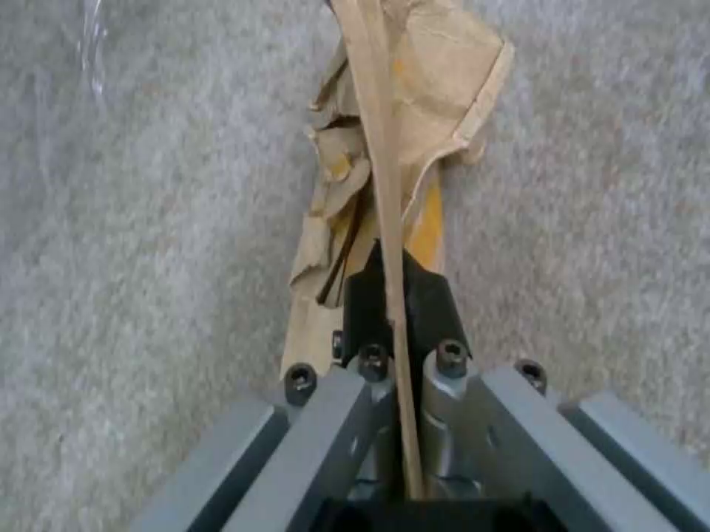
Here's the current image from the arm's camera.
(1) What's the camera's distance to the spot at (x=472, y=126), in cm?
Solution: 14.9
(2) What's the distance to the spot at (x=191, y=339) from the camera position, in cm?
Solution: 16.2
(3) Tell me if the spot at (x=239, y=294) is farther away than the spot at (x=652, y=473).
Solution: Yes.
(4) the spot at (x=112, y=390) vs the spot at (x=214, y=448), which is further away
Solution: spot at (x=112, y=390)
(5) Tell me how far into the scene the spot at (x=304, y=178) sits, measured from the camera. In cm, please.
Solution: 17.6
